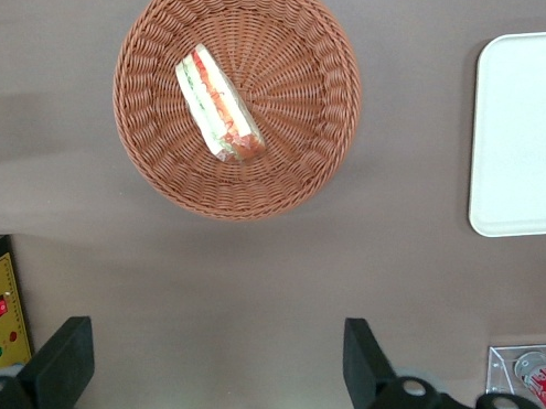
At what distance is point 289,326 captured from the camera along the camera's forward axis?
2.135 feet

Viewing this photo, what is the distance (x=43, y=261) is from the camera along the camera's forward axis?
2.012 feet

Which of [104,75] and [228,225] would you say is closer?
[104,75]

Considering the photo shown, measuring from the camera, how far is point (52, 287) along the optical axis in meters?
0.625

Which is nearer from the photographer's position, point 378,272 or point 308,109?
point 308,109

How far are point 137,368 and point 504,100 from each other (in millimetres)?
653

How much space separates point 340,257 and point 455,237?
16.2 cm

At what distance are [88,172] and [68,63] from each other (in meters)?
0.145

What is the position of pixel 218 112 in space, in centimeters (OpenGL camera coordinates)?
(-5.8, 9.9, -45.5)

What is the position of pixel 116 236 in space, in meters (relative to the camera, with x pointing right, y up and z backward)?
(-0.224, -0.046, -0.604)

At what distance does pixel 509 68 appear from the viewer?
0.547 metres

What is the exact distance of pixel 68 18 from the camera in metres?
0.517

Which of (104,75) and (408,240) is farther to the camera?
(408,240)

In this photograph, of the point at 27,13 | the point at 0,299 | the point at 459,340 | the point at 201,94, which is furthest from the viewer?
the point at 459,340

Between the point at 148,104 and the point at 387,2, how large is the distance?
12.75 inches

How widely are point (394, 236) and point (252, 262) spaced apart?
0.204 m

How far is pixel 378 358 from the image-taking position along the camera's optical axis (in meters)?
0.122

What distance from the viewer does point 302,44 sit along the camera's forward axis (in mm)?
524

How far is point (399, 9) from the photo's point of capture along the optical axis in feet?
1.719

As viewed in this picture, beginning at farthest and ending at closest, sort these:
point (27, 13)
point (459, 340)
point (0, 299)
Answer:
point (459, 340) → point (0, 299) → point (27, 13)

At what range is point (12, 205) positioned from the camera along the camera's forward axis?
0.588 m

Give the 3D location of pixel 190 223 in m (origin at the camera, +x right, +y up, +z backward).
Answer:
(-0.117, -0.026, -0.599)

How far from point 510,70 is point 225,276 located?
46.7cm
